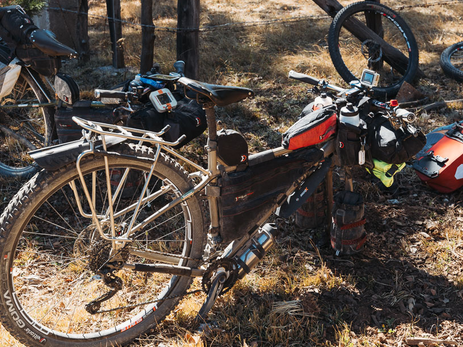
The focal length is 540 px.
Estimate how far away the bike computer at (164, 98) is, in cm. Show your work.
Endpoints: (158, 89), (169, 110)
Real size ≈ 16.1 cm
Apparent size = √((169 - 158)² + (110 - 89)²) = 24 px
Distance from the camera = focal length × real size / apparent size = 540 × 16.1 / 24 = 362.2 cm
